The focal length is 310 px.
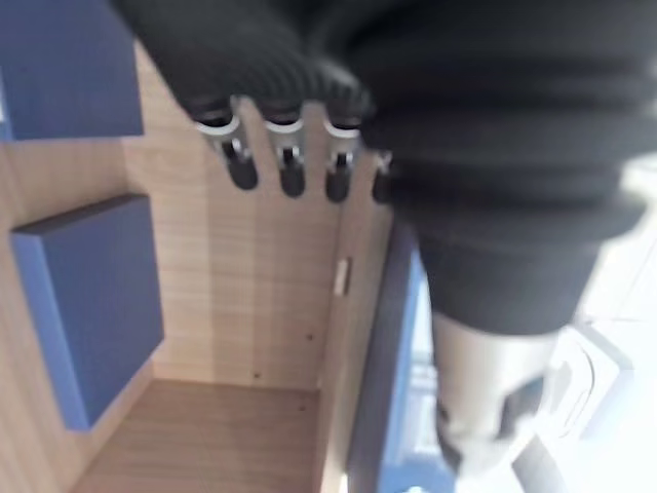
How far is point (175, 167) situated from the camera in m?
0.51

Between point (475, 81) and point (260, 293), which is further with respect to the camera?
point (260, 293)

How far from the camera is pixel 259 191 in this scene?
0.52 meters

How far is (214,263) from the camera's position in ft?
1.88

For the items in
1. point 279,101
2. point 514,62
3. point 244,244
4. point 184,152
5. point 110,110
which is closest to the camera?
point 514,62

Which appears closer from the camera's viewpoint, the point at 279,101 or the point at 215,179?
the point at 279,101

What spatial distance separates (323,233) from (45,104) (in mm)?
382

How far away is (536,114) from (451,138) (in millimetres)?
10

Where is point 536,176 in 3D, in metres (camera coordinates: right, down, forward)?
(0.026, -0.010, 0.041)

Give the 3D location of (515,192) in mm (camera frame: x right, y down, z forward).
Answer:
(25, -8, 43)

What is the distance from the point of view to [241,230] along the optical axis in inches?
21.60

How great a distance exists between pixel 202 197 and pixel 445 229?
54.1 centimetres

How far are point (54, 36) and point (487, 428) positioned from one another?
0.49 meters

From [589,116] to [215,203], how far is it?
1.809 feet

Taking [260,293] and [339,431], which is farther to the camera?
[260,293]

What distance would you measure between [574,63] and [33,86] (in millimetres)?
446

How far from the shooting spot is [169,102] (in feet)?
1.54

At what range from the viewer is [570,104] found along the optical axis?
0.04 meters

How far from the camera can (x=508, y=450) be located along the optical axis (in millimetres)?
72

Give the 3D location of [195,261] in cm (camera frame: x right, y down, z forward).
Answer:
(-26.0, 1.4, 57.3)

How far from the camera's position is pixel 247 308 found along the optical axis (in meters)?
0.61

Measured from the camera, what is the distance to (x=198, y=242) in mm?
558

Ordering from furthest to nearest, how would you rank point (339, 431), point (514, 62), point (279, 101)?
point (339, 431), point (279, 101), point (514, 62)
